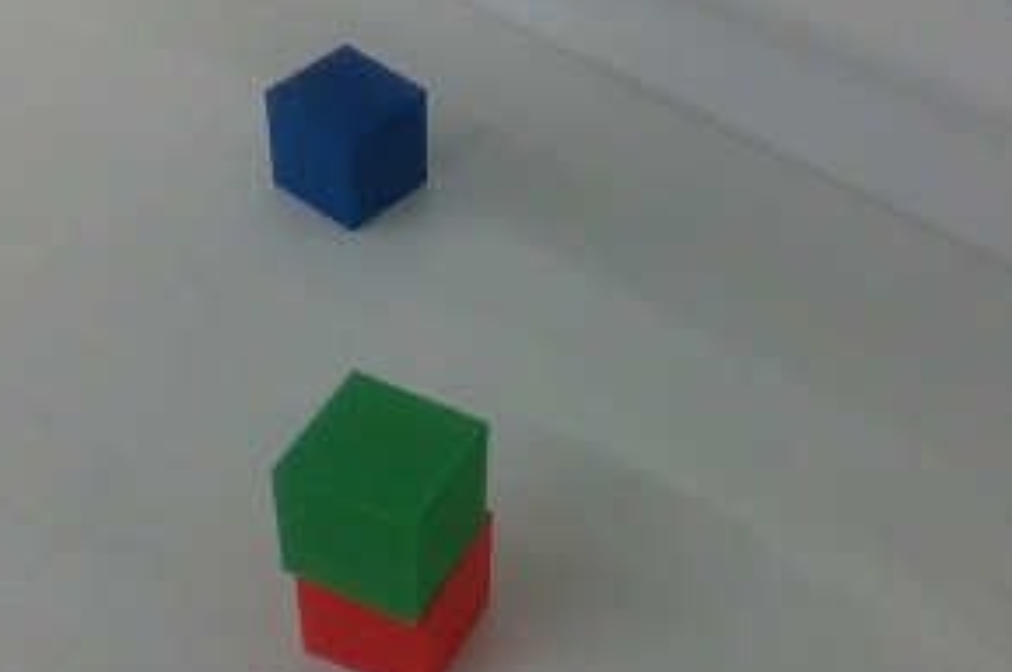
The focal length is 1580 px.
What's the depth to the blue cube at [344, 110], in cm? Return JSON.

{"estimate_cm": 69.5}

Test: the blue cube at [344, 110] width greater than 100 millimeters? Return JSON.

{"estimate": false}

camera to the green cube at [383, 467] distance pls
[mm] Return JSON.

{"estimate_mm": 491}

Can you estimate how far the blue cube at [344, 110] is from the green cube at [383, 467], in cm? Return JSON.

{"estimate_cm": 26.1}

